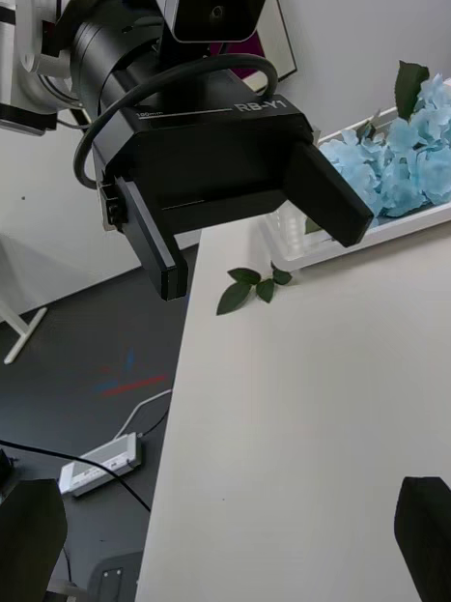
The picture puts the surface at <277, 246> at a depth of 0.6 metres.
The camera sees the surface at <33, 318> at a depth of 3.1 metres.
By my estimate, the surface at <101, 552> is 1.2 metres from the camera.
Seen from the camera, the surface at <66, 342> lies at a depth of 2.5 metres.
